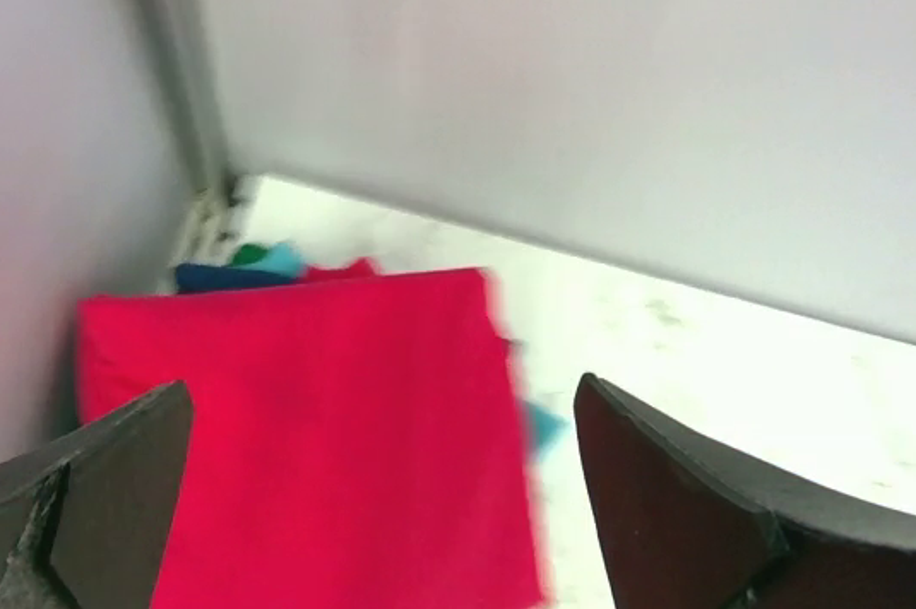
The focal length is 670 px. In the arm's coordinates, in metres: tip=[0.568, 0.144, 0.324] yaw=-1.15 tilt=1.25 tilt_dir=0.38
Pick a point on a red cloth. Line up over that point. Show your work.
Red cloth: at (353, 534)
Spot straight below the gripper: (340, 498)
Gap right in the image ~ 0.007 m
Gap up in the image ~ -0.017 m
Image right, in the arm's axes = (cos(yaw), sin(yaw)) = (cos(-1.15), sin(-1.15)) = (0.408, -0.913)
Image up, in the arm's axes = (-sin(yaw), cos(yaw)) = (0.913, 0.408)
Move = gap right * image right + gap up * image up = 0.007 * (0.408, -0.913) + (-0.017) * (0.913, 0.408) = (-0.013, -0.013) m
Goal = tip + move = (0.568, 0.144) + (-0.013, -0.013) = (0.555, 0.131) m
Length of the move = sqrt((-0.013)**2 + (-0.013)**2) = 0.018 m
Lined up before moving (within 0.02 m)? 0.018 < 0.02, so yes
